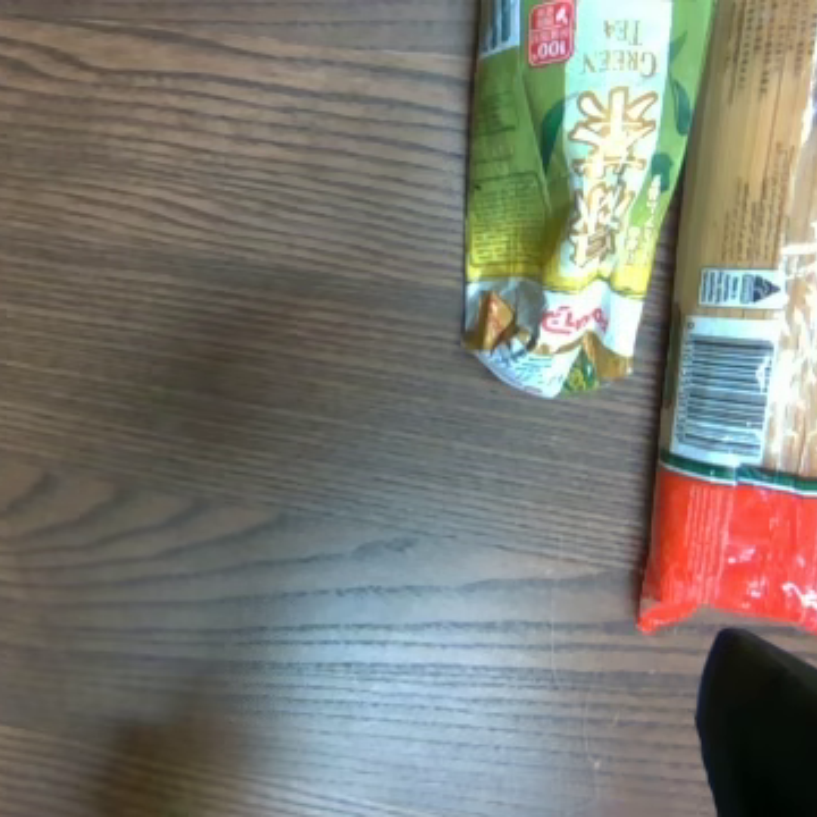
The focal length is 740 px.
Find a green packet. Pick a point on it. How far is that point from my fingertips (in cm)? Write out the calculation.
Where the fingertips would meet: at (293, 672), depth ≈ 9.5 cm
Green packet: at (593, 64), depth ≈ 18.6 cm
Forward = object depth - fingertip depth = 18.6 - 9.5 = 9.1 cm
Right of the fingertips ≈ 7.5 cm
Down from the fingertips ≈ -12.2 cm
Straight-line distance = sqrt(forward^2 + right^2 + down^2) = sqrt(9.1^2 + 7.5^2 + (-12.2)^2) = 17.0 cm
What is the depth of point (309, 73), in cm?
24.3
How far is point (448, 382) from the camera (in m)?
0.26
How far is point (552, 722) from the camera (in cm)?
28.7
